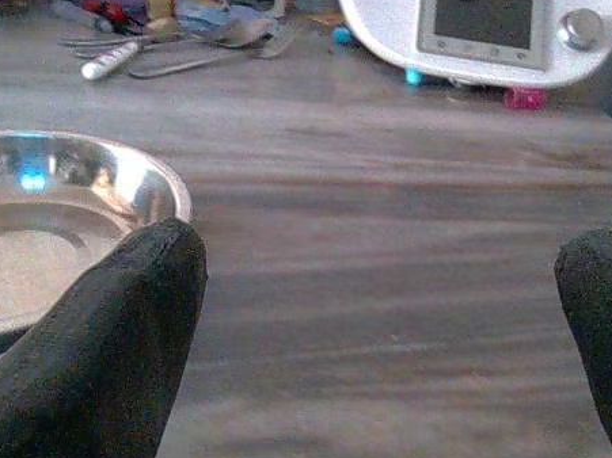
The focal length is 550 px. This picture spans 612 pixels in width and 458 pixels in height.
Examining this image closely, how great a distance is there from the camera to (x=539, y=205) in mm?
333

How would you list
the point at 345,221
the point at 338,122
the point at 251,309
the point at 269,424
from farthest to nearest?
the point at 338,122
the point at 345,221
the point at 251,309
the point at 269,424

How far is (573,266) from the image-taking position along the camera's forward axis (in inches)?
3.75

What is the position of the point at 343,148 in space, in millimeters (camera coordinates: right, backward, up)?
(26, -365, 54)

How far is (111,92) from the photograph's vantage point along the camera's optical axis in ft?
1.29

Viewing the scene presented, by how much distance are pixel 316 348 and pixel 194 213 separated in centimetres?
10.2

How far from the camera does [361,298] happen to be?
0.24 m

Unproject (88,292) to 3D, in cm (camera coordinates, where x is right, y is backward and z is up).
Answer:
(-2.8, -7.3, -0.8)

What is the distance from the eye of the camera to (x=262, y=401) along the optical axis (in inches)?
7.38

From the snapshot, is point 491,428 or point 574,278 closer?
point 574,278

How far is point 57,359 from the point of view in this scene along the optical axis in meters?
0.06

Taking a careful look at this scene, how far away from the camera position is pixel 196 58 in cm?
47.6

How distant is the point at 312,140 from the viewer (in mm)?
371

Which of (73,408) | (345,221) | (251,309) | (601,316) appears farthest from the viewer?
(345,221)

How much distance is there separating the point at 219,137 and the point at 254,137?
0.075 ft

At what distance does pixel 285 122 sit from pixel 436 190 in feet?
0.40

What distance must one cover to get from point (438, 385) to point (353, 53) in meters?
0.42

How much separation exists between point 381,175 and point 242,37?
0.26 m

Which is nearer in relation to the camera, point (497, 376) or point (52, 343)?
point (52, 343)

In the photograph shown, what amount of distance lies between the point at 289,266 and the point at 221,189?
0.07m

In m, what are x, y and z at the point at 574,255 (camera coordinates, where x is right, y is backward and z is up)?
(0.048, -0.095, -0.005)

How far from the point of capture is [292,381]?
0.643 ft

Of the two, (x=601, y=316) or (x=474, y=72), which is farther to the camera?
(x=474, y=72)
